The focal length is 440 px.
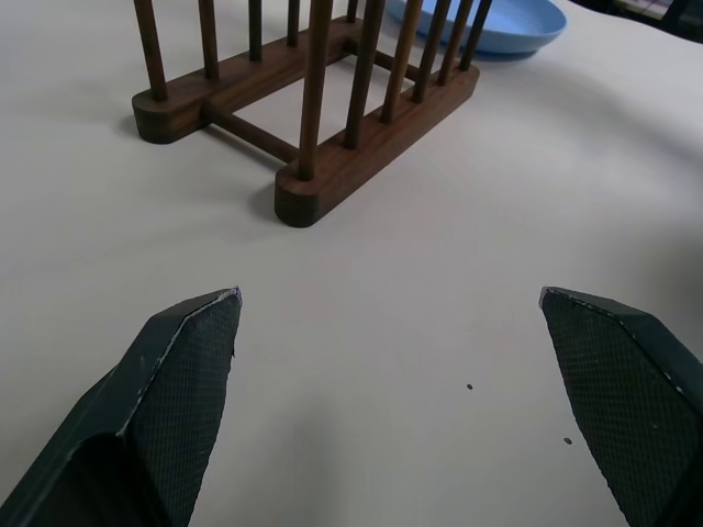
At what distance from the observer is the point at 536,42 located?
1.239 feet

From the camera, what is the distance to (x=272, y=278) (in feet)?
0.577

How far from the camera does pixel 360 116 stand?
21.0cm

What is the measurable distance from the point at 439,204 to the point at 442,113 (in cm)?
9.1

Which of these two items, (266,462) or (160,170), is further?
(160,170)

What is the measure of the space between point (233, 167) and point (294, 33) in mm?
125

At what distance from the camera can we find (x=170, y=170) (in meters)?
0.213

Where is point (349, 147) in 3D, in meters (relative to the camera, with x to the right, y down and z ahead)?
(0.000, -0.059, 0.220)

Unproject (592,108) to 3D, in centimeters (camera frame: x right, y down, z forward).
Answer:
(19.3, -12.5, 34.5)

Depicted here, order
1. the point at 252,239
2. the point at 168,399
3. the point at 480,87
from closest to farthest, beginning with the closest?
the point at 168,399
the point at 252,239
the point at 480,87

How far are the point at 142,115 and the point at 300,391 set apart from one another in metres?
0.166

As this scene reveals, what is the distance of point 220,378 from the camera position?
0.088 meters

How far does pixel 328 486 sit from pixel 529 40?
0.391 metres

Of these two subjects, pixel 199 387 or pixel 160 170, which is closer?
pixel 199 387

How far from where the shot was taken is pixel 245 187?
214mm

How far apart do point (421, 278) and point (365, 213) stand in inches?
1.82

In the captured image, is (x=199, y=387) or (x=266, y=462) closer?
(x=199, y=387)

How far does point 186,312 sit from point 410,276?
0.407 feet

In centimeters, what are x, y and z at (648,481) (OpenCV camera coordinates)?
(4.6, 3.3, 6.6)

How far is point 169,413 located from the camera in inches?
2.59

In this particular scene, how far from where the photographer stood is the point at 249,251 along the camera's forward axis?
7.26 inches

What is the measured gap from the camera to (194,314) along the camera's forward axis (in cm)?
7.7

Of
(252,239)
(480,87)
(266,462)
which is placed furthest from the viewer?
(480,87)
